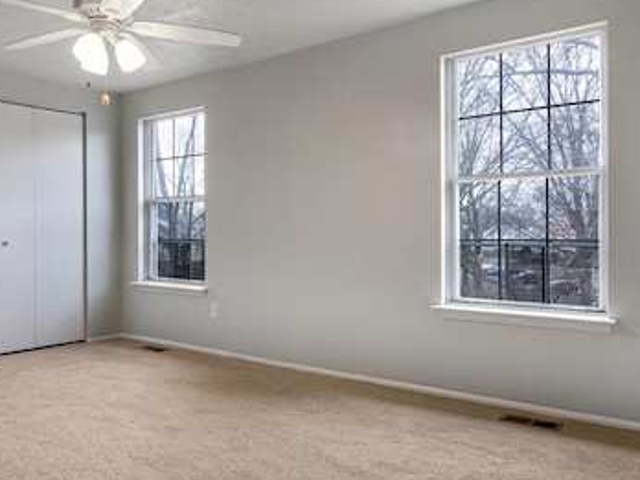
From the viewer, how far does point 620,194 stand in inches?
124

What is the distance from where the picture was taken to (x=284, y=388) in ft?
12.7

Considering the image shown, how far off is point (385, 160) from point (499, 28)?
3.33 ft

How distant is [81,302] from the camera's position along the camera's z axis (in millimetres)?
5482

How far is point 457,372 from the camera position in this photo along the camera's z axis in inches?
145

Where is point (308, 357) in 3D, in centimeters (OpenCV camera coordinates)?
(-9, 86, 440)

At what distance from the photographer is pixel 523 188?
3.52 meters

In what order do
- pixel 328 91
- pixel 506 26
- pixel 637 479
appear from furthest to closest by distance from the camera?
pixel 328 91 > pixel 506 26 > pixel 637 479

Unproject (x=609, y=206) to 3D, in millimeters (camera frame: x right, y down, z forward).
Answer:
(1483, -167, 3187)

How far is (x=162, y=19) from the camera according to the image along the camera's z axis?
12.3 feet

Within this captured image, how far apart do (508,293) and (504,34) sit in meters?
1.48

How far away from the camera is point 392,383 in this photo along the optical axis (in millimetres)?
3951

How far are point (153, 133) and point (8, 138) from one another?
1250 millimetres

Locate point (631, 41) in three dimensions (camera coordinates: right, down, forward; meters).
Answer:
(1.55, -0.99, 3.13)

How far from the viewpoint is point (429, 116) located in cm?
379

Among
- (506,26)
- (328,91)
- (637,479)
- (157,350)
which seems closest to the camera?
(637,479)

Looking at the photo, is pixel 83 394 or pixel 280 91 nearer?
pixel 83 394

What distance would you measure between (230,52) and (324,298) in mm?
1920

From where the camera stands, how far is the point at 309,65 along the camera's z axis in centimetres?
438

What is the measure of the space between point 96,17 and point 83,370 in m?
2.57

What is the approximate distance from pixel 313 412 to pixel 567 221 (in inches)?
68.7

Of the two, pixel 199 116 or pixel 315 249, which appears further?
pixel 199 116

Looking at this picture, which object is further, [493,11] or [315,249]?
[315,249]
